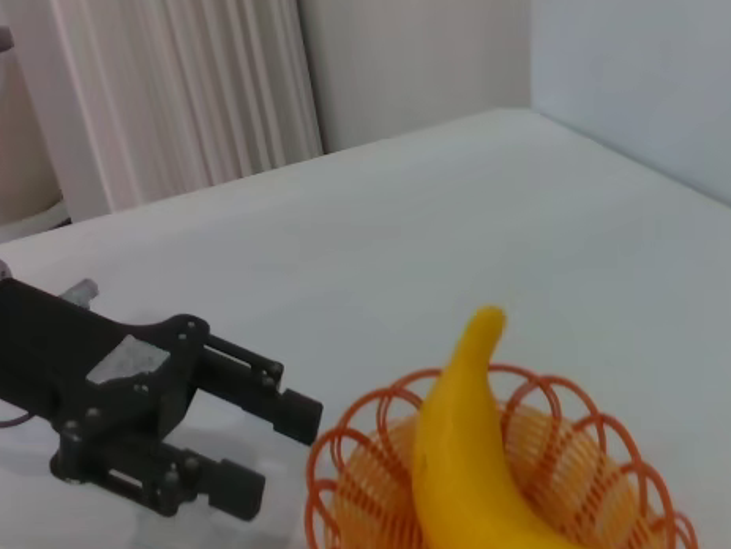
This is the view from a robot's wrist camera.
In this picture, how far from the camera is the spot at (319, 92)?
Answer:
Approximately 169.7 cm.
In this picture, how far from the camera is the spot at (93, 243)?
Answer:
Approximately 65.8 cm.
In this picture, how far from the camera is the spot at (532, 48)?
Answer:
Approximately 75.2 cm.
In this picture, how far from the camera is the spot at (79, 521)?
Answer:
Approximately 41.3 cm.
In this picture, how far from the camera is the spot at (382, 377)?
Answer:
Approximately 47.4 cm.
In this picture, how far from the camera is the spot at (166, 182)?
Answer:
Approximately 162.2 cm.
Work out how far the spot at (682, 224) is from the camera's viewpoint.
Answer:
The spot at (682, 224) sits about 57.2 cm away.
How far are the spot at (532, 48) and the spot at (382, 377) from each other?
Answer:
The distance is about 37.9 cm.
